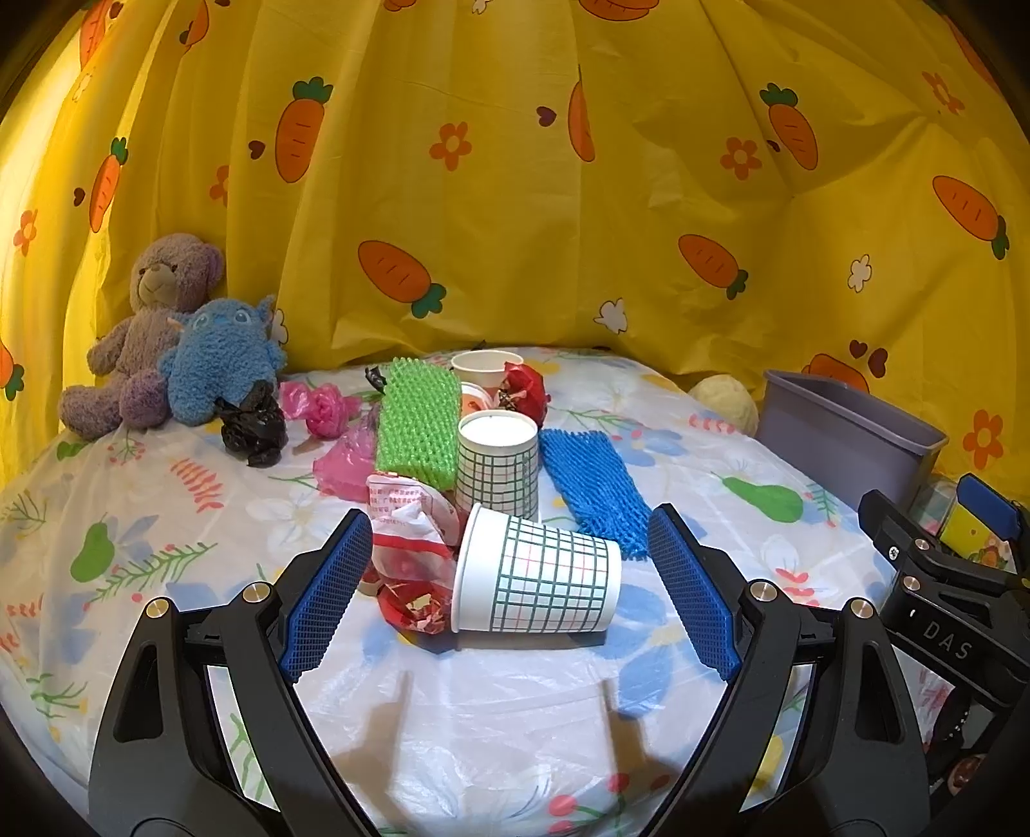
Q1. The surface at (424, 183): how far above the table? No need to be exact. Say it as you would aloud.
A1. thirty centimetres

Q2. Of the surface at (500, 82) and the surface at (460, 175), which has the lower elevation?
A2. the surface at (460, 175)

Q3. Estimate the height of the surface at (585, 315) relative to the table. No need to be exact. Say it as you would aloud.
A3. nine centimetres

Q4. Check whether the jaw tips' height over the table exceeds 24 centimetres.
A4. no

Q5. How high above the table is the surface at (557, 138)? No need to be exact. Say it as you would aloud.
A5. thirty-five centimetres

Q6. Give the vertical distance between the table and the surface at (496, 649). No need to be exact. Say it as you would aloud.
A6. zero centimetres

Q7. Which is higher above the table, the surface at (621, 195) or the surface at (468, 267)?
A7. the surface at (621, 195)

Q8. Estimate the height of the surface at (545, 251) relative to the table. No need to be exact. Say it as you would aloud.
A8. eighteen centimetres

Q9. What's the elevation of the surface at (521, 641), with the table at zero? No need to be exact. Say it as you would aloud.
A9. zero centimetres

